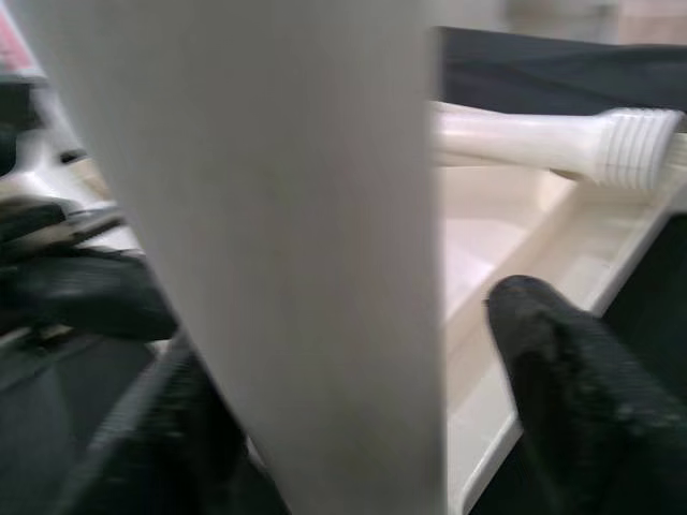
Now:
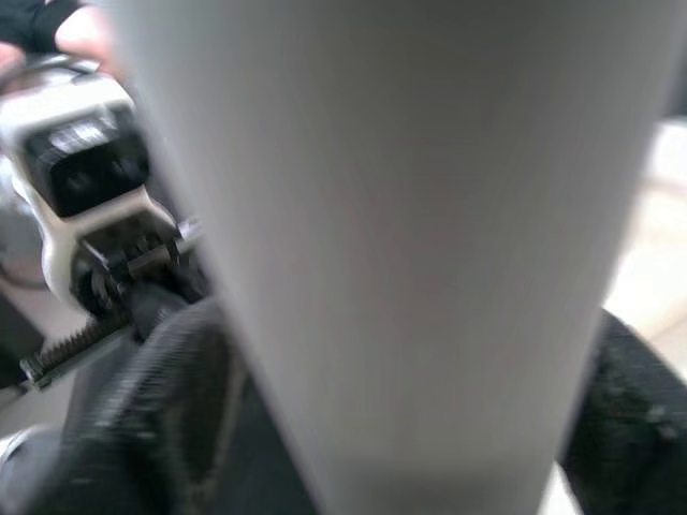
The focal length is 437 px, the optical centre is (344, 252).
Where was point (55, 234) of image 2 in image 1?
out of view
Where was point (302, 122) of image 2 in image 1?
out of view
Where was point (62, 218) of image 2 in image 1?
out of view
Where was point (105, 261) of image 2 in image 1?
out of view
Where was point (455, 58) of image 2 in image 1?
out of view
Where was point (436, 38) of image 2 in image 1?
out of view
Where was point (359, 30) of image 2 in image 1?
out of view
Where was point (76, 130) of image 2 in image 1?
out of view
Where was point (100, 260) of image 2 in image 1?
out of view
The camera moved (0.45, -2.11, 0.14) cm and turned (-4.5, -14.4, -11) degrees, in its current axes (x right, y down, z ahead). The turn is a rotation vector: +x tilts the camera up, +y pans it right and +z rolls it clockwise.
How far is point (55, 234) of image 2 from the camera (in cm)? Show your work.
Same point in image 1: out of view, so can't triangulate
Depth ≈ 17.9 cm
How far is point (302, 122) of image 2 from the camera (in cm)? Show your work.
Same point in image 1: out of view, so can't triangulate
Depth ≈ 4.4 cm
